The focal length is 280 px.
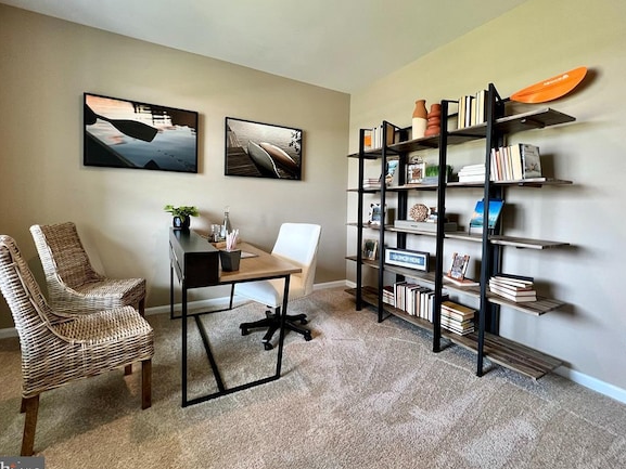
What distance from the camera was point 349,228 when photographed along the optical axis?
384 cm

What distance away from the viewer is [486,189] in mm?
1828

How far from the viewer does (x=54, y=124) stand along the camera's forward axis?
2.26 metres

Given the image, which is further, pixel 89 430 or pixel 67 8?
pixel 67 8

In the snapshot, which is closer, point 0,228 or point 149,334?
point 149,334

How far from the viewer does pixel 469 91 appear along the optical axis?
2391mm

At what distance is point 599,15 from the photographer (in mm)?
1695

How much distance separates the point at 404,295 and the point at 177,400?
1.92 meters

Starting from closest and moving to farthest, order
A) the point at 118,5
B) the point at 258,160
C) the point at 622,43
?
the point at 622,43 → the point at 118,5 → the point at 258,160

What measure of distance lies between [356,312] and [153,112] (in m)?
2.76

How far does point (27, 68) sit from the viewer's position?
7.03ft

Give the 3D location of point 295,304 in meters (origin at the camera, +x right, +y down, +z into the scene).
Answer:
(-0.19, 0.77, 3.13)

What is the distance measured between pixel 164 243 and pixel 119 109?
126cm

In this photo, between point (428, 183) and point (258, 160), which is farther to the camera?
point (258, 160)

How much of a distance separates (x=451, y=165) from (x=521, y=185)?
0.67m

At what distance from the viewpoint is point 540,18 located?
1933mm

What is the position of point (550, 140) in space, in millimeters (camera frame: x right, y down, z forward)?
(1614, -646, 1931)

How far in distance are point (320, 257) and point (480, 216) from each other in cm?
198

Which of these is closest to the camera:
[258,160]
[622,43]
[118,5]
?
[622,43]

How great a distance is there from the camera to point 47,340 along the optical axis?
1.22m

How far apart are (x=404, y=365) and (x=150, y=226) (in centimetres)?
250

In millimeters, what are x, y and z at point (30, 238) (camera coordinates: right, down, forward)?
(-2305, 31, 2272)

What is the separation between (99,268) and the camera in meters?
2.51
